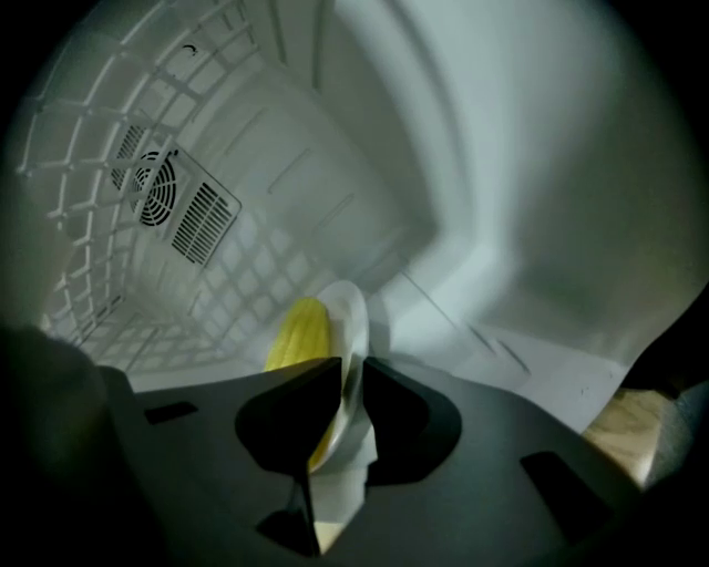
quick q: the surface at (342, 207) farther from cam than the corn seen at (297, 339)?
yes
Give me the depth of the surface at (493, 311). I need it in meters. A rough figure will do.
0.08
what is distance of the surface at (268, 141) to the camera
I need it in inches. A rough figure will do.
4
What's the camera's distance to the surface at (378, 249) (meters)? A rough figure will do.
0.18
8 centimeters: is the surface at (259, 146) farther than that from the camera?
yes
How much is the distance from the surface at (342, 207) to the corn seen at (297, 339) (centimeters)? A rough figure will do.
13
